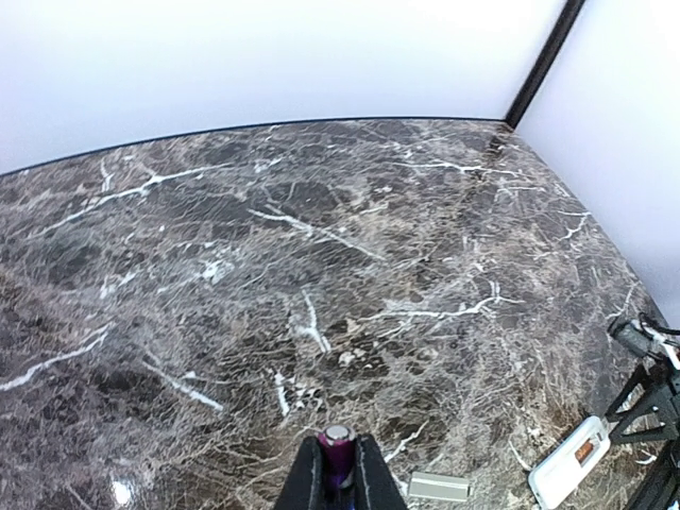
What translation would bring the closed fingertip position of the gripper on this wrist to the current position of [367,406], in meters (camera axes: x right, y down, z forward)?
(0.030, 0.081, 0.218)

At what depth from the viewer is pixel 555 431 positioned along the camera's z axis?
32.0 centimetres

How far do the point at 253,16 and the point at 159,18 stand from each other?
12.7cm

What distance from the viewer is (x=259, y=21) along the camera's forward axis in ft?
1.391

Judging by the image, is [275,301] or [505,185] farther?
[505,185]

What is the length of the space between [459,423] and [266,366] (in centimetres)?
19.3

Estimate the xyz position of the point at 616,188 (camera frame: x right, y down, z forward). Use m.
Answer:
(0.612, -0.145, 0.606)

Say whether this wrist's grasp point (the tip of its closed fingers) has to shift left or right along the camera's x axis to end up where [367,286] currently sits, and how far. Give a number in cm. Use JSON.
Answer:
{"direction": "right", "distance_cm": 3.6}

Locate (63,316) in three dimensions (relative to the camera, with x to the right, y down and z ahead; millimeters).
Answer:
(-265, 59, 291)

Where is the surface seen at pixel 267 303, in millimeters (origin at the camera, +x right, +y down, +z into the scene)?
(-63, 46, 354)

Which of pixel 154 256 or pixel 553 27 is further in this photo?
pixel 553 27

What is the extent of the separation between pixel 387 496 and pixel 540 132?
3.061 ft

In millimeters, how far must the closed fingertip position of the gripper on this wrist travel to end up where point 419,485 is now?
240

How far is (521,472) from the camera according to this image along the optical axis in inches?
11.37

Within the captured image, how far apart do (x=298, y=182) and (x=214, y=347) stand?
9.67 inches

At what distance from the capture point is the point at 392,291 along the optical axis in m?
0.394

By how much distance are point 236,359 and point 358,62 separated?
0.488 meters

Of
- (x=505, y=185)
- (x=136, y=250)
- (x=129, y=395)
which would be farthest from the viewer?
(x=505, y=185)

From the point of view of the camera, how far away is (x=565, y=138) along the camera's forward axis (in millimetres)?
701

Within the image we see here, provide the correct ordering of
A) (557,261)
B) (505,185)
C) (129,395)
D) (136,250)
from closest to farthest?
1. (129,395)
2. (136,250)
3. (557,261)
4. (505,185)

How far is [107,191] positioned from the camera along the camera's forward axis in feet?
1.292

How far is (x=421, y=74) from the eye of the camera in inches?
23.94

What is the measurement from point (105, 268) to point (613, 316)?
697mm

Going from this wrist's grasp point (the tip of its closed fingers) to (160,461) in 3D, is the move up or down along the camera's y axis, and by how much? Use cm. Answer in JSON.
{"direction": "down", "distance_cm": 11.2}

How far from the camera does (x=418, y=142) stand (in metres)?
0.596

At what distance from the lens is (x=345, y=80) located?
1.834ft
